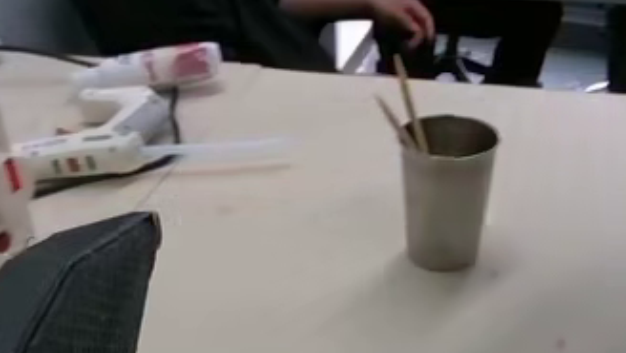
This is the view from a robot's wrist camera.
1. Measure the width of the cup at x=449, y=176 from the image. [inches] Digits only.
2.0
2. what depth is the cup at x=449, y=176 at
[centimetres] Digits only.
44.4
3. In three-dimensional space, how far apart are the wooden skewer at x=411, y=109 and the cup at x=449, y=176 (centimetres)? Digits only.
6.4
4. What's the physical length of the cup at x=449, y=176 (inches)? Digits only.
3.9
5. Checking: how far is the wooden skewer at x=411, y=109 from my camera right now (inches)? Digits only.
19.1
